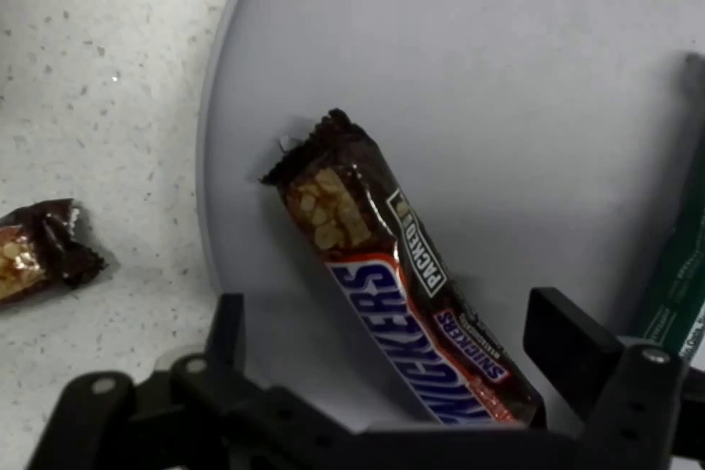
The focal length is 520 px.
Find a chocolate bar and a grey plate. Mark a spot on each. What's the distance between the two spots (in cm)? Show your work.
Chocolate bar: pixel (331, 178), depth ≈ 15.6 cm
Grey plate: pixel (529, 102), depth ≈ 16.6 cm
Offset across the image ≈ 6.8 cm
Depth offset = 16.6 - 15.6 = 1.0 cm
Distance = √(offset across the image² + depth offset²) = √(6.8² + 1.0²) = 6.9 cm
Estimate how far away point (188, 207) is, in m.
0.19
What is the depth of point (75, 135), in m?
0.18
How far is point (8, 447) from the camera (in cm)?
22.4
